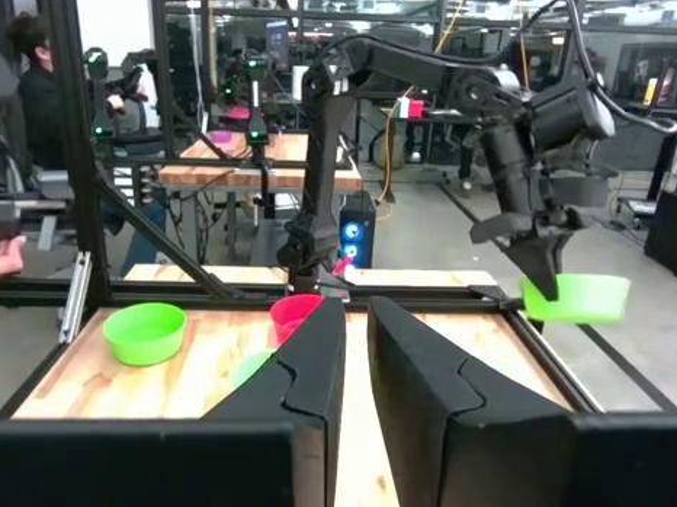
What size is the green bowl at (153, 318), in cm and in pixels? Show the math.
Actual size ≈ 11.3 cm
Edges: (103, 334), (182, 334)
Size in the image = 182 − 103 = 79 px
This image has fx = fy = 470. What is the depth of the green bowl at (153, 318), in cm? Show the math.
Distance = focal length × actual size / size in the image = 470 × 11.3 / 79 = 67.2 cm
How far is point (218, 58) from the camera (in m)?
3.570
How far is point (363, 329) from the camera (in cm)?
76.6
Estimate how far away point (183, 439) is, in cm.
3.5
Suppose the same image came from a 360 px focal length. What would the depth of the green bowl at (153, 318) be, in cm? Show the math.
Distance = focal length × actual size / size in the image = 360 × 11.3 / 79 = 51.5 cm
